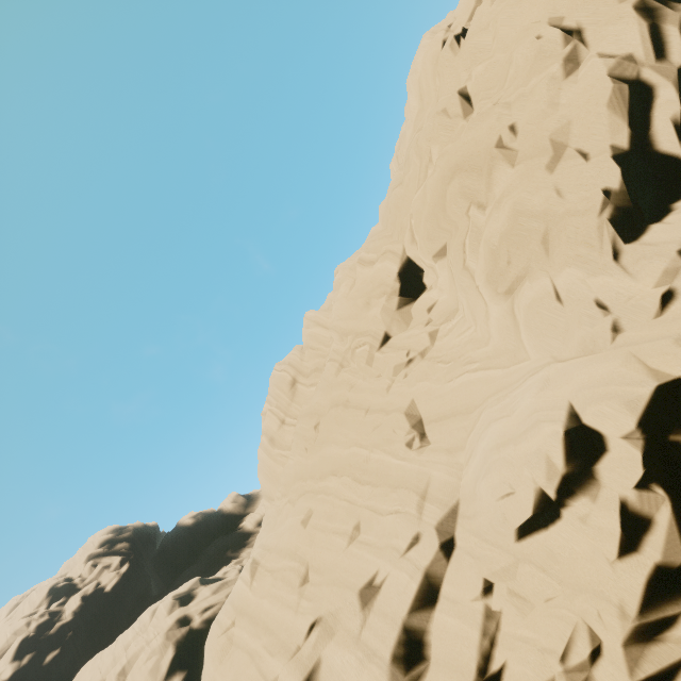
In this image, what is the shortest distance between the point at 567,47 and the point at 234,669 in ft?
77.6

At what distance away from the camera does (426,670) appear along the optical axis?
30.9 ft

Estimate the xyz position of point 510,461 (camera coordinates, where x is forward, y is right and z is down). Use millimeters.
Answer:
(9172, 4572, 3253)

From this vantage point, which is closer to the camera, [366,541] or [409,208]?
[366,541]

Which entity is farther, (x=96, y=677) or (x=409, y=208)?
(x=96, y=677)

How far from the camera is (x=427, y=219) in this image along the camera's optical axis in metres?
14.9

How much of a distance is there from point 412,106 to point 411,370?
48.7 feet

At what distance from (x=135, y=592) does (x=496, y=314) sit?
267 feet

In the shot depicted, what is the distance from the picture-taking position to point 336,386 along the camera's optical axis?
66.5ft

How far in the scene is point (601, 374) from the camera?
327 inches

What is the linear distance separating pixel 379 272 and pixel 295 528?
13.2 metres

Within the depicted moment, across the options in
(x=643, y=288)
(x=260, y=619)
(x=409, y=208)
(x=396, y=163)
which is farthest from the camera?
(x=396, y=163)

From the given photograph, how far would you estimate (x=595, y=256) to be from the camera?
9.27 metres

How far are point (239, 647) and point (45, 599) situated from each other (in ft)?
249

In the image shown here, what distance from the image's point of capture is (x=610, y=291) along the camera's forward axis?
903 centimetres

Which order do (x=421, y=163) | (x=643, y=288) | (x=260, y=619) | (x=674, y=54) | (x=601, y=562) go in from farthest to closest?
(x=421, y=163) > (x=260, y=619) > (x=674, y=54) > (x=643, y=288) > (x=601, y=562)

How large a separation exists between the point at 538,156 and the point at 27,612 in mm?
93412

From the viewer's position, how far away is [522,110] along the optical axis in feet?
37.2

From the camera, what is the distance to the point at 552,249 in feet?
33.0

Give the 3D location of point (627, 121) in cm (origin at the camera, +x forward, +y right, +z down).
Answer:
(953, 803, -612)

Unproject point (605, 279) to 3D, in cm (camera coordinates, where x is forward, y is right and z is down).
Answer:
(912, 711, -164)

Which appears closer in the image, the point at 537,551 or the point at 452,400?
the point at 537,551

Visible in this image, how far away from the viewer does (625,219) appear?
30.3 feet
